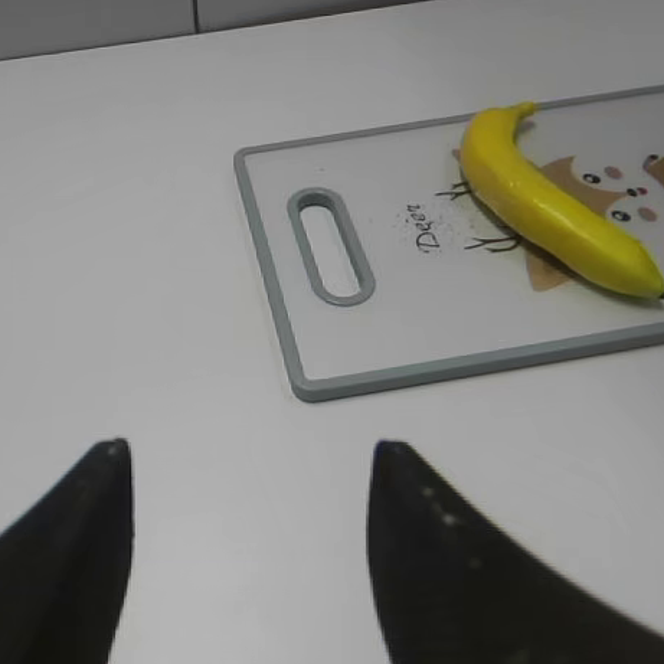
Relative to the gripper, the board located at (349,378) is on the right.
Projected onto the approach axis, the distance from the fingertips to the board located at (349,378) comes to 0.26 meters.
